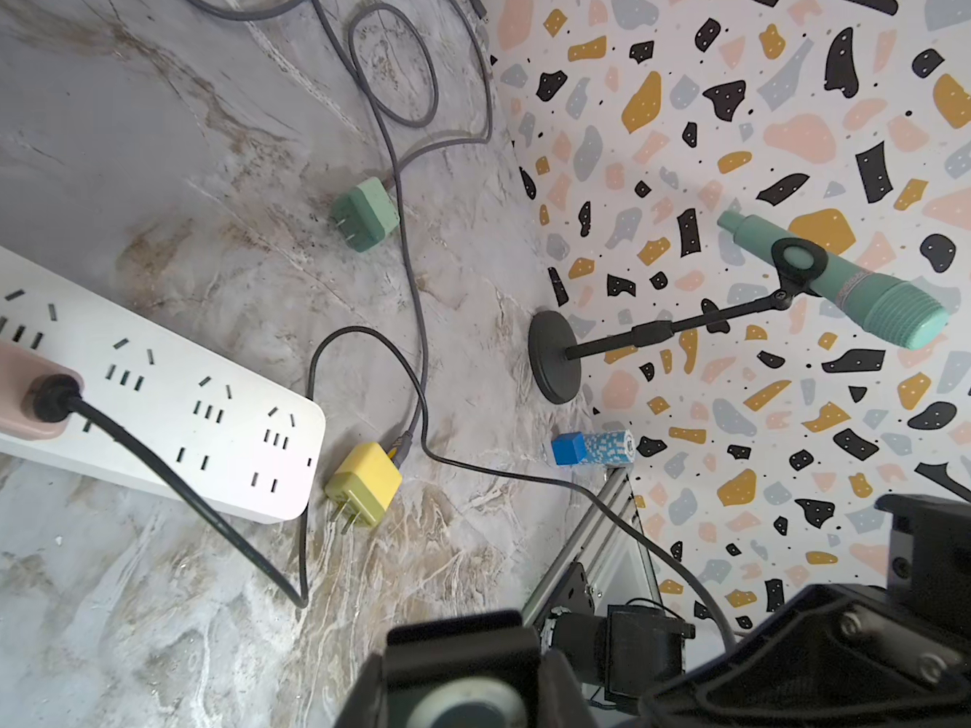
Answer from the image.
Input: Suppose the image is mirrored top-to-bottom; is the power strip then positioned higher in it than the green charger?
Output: yes
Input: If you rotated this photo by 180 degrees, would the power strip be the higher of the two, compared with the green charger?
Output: yes
